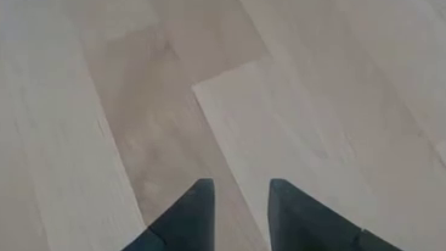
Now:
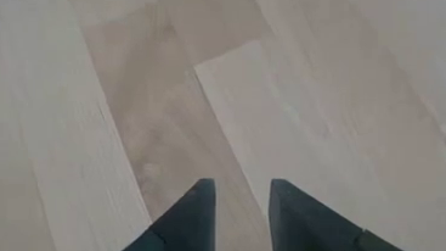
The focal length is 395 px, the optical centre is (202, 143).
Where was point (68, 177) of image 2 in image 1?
[68, 195]
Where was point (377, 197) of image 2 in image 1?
[372, 216]
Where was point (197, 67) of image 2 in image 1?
[195, 87]
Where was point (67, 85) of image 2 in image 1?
[68, 104]
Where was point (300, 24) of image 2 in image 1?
[296, 45]
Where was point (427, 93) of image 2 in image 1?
[420, 112]
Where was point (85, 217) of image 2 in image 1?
[84, 235]
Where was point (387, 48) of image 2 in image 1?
[381, 68]
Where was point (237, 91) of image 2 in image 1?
[235, 111]
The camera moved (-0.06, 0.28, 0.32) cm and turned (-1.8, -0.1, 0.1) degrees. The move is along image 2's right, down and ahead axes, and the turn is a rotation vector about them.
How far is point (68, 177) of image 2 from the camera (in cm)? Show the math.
Match in image 1: (68, 195)
Lens distortion: small
Corrected for the turn = (68, 195) rotated by (1.8, 0.1, -0.1) degrees = (69, 183)
Parallax in y = 183 - 177 = 6 px, too small to triangulate
Depth by eye ≈ 18.9 cm
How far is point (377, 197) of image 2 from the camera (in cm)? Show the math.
Match in image 1: (372, 216)
Lens distortion: small
Corrected for the turn = (372, 216) rotated by (1.8, 0.1, -0.1) degrees = (372, 203)
Parallax in y = 203 - 197 = 6 px, too small to triangulate
Depth by eye ≈ 17.5 cm
